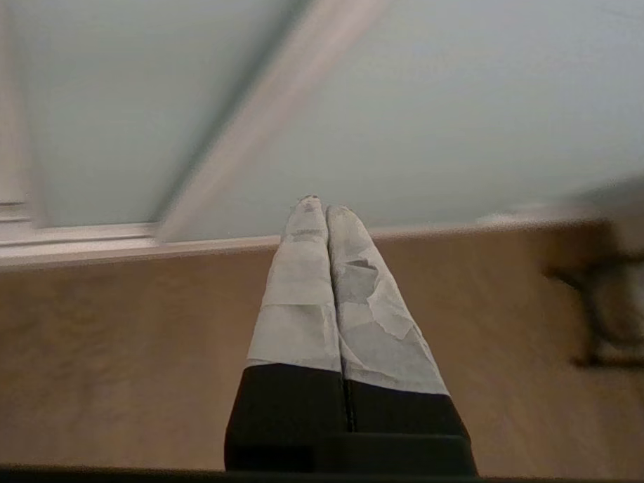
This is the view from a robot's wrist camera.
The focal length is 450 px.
Between pixel x=219, y=280 and pixel x=40, y=356, the one lying at greater depth is pixel x=219, y=280.
The photo places pixel x=91, y=253 at a depth of seven hundred fifty-six millimetres.
In camera coordinates, pixel x=84, y=284 has a depth of eight hundred fifteen millimetres.
